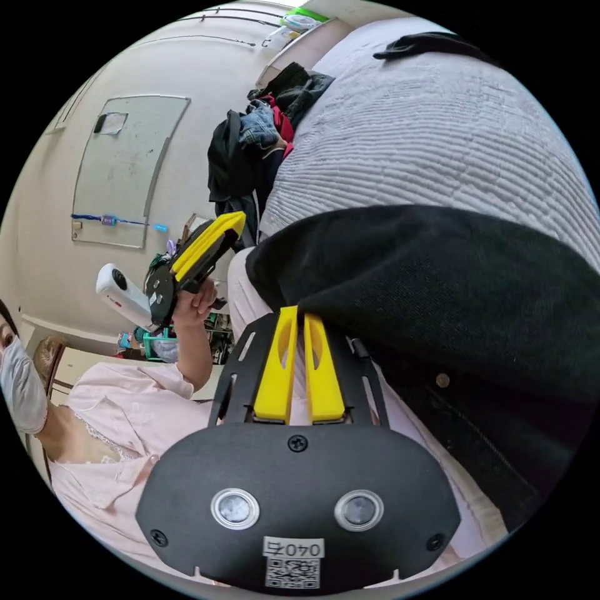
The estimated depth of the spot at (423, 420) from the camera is 8.5 centimetres.
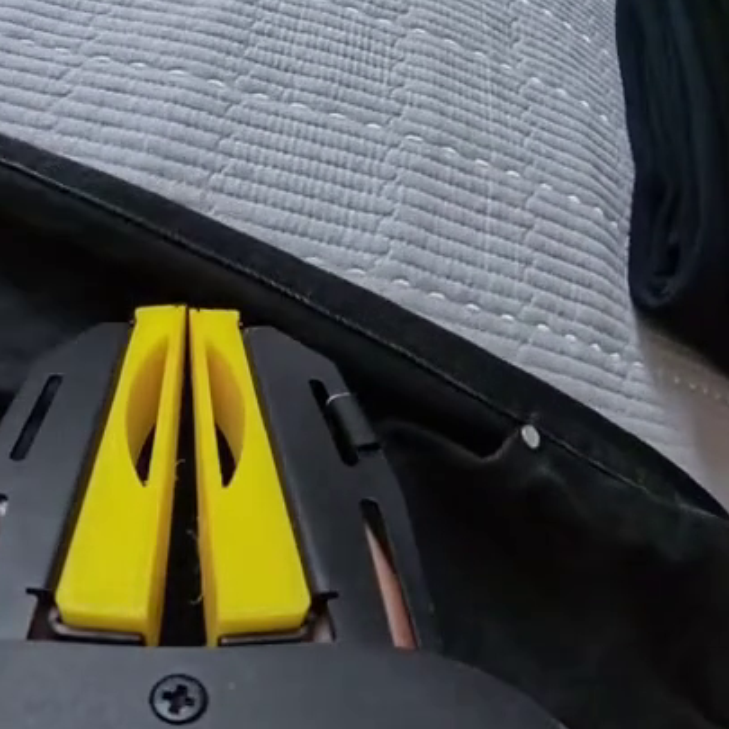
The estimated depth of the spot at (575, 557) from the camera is 19.8 centimetres.
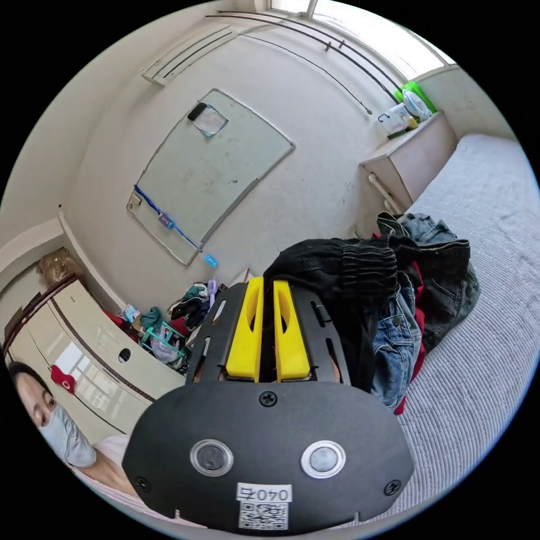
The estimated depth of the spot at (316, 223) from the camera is 105.6 centimetres.
